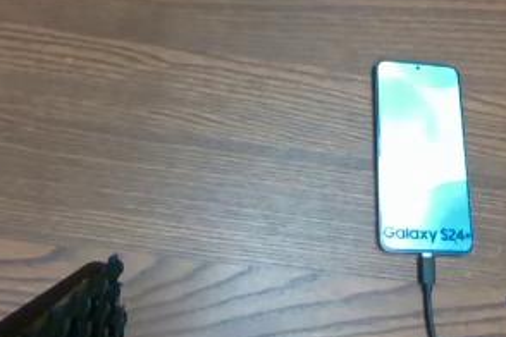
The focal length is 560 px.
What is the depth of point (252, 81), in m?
0.46
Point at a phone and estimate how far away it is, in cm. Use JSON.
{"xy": [424, 189], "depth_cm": 44.4}
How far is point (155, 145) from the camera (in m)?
0.42
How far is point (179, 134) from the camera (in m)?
0.43
